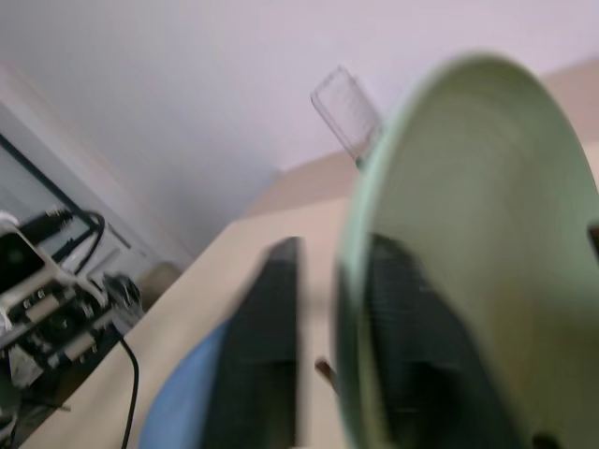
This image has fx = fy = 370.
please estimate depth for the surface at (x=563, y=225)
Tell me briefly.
Depth: 16 centimetres.

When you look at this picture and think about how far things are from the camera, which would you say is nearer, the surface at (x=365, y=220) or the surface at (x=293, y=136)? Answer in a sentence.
The surface at (x=365, y=220) is nearer.

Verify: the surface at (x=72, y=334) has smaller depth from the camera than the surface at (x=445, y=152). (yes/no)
no

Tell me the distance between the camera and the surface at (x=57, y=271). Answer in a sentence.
Its depth is about 27 centimetres.

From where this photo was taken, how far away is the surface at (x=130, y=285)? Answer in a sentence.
The depth is 27 centimetres.

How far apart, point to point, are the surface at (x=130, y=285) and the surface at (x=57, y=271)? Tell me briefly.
Around 5 centimetres, point to point.

